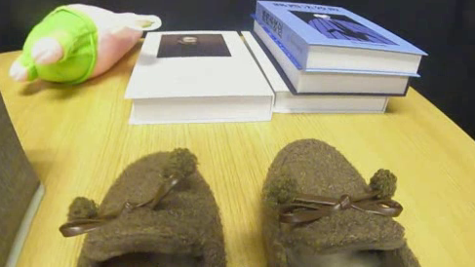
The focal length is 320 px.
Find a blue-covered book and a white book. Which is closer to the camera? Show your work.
Blue-covered book: pixel (334, 41), depth ≈ 30.6 cm
White book: pixel (194, 83), depth ≈ 36.0 cm
Comparison: 30.6 < 36.0
Closer: blue-covered book
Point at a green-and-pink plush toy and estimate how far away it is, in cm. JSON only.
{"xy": [82, 36], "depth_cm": 35.8}
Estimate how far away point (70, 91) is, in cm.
42.1
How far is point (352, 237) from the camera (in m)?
0.12
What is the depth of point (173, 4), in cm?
64.1
